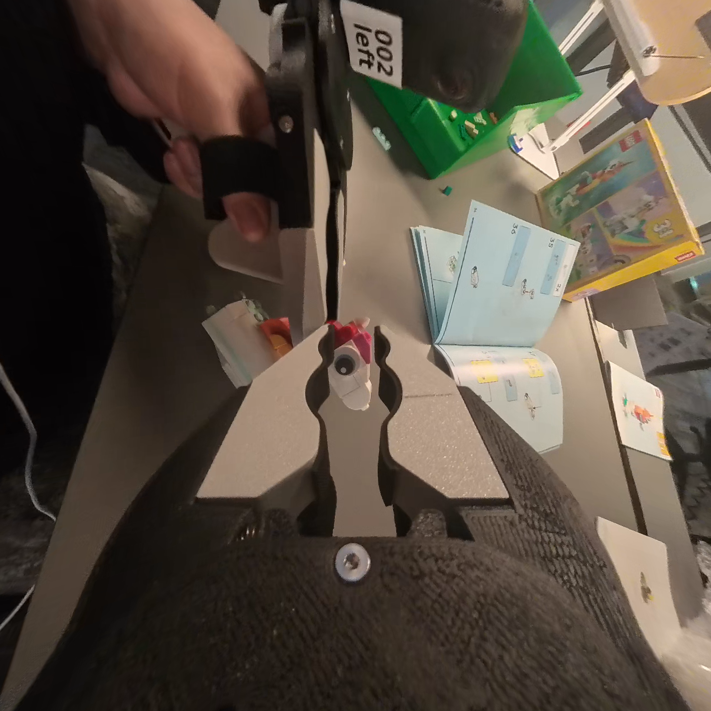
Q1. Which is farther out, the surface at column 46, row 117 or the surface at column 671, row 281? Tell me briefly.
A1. The surface at column 671, row 281 is farther.

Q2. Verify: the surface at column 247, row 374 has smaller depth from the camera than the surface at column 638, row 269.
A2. yes

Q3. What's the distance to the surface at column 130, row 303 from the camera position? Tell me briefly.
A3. Roughly 16.6 cm from the viewpoint.

